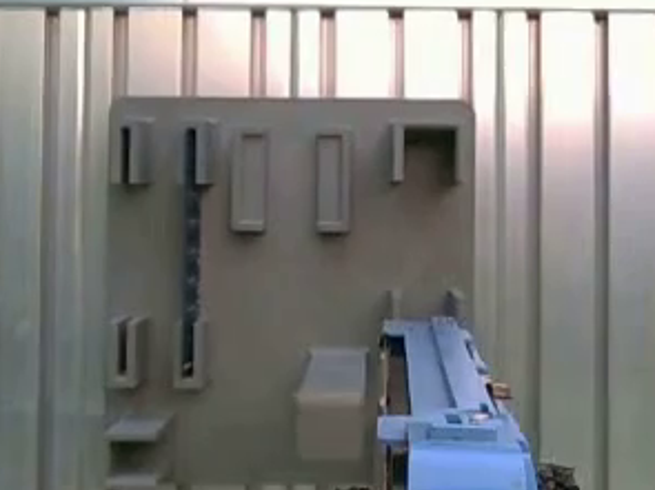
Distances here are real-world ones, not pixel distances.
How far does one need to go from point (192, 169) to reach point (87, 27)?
0.11 meters

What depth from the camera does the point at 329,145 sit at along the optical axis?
48.6cm

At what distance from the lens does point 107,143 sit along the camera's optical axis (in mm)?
507

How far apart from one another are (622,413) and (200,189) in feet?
0.89

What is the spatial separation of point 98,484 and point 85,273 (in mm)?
119

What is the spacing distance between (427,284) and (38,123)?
239mm

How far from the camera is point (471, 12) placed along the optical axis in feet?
1.62

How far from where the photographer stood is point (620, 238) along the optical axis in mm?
498

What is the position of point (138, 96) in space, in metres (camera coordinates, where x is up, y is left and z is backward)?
(0.085, 0.107, -0.503)

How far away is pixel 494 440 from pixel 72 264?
41.0 centimetres

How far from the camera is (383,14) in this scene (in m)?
0.50

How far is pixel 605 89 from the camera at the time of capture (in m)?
0.49

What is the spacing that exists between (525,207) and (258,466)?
0.21m

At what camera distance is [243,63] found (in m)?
0.50

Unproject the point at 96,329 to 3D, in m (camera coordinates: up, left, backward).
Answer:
(-0.047, 0.130, -0.515)

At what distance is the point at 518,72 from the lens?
1.620 ft

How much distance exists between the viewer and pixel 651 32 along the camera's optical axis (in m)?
0.49

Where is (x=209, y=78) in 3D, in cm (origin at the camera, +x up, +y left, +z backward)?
(9.5, 6.7, -50.2)
